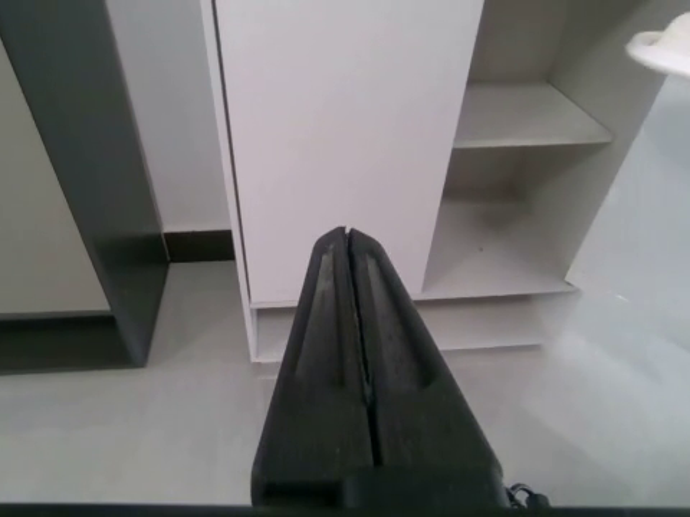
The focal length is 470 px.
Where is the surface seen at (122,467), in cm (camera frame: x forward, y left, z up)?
(59.3, 29.6, -27.9)

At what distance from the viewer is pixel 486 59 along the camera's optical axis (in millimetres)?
737

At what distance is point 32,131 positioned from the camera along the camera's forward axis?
0.442 meters

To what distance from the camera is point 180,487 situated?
0.581m

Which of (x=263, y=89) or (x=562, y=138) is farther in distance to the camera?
(x=562, y=138)

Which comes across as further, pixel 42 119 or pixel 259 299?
pixel 259 299

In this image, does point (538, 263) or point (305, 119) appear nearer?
point (305, 119)

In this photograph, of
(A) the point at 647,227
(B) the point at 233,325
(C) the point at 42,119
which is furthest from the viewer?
(B) the point at 233,325

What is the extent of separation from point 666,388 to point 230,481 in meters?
0.679

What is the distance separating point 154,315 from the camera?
30.23 inches

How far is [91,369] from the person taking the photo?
0.683 meters

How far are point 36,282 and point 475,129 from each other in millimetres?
596

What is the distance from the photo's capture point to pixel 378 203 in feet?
1.847

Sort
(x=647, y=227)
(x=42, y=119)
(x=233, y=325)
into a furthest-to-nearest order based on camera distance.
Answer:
1. (x=233, y=325)
2. (x=647, y=227)
3. (x=42, y=119)

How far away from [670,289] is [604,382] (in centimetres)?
23.7

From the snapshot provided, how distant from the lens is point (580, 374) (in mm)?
766

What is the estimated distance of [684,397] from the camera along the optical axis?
0.754 metres

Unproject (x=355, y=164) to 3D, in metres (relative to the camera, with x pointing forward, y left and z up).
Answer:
(0.524, -0.011, 0.104)

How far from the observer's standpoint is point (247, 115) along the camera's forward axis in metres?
0.468

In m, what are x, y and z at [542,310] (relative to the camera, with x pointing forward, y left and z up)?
(0.781, -0.318, -0.086)

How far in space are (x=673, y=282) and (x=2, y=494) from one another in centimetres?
86.9

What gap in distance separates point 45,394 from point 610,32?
91.6 cm

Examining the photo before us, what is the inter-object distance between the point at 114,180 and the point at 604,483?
0.781 meters
